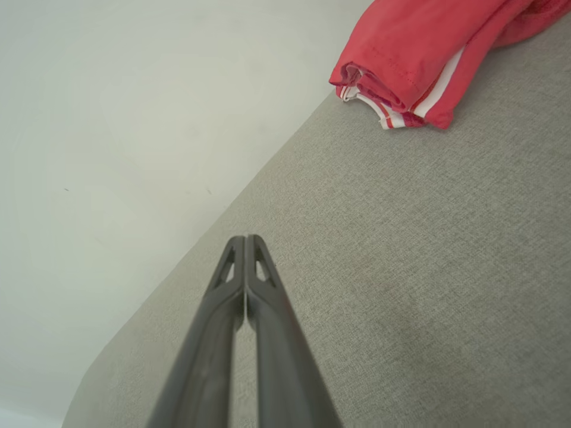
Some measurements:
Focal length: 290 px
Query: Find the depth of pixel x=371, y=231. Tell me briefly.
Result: 9.2 in from the camera.
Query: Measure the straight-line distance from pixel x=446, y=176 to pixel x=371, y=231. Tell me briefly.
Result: ~2.5 in
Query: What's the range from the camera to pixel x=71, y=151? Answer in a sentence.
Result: The depth is 21.8 in.
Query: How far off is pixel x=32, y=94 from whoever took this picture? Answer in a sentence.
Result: Pixel x=32, y=94 sits about 19.4 in away.
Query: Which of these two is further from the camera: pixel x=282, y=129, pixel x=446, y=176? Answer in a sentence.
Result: The more distant is pixel x=282, y=129.
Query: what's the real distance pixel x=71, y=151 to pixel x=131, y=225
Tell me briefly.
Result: Somewhere around 8.0 in.
